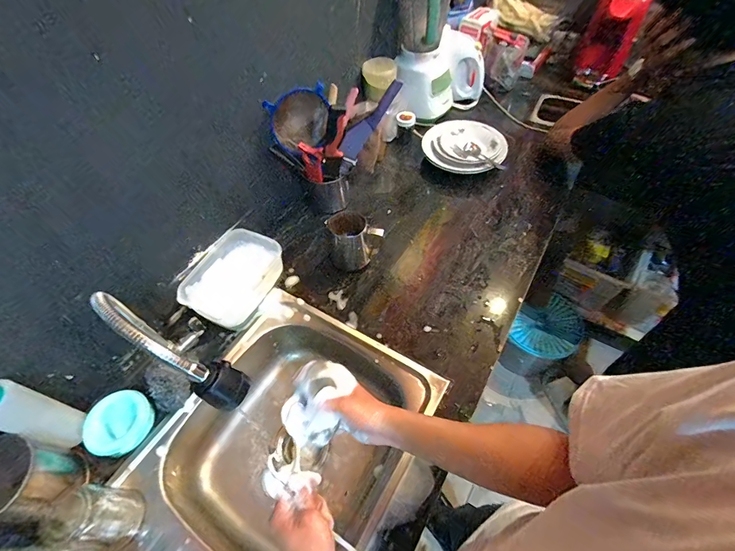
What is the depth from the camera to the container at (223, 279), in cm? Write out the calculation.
Opposite edges: (262, 234), (204, 318)
True size across the line of sight ≈ 21.4 cm
Size in pixels = √((262 − 204)² + (318 − 234)²) = 102 px
Focal length ≈ 360 px
Depth = focal length × true size ÷ size in pixels = 360 × 21.4 ÷ 102 = 75.5 cm
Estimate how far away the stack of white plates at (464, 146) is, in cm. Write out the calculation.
Opposite edges: (421, 145), (508, 145)
True size across the line of sight ≈ 23.6 cm
Size in pixels = 508 − 421 = 87 px
Depth = focal length × true size ÷ size in pixels = 360 × 23.6 ÷ 87 = 97.7 cm
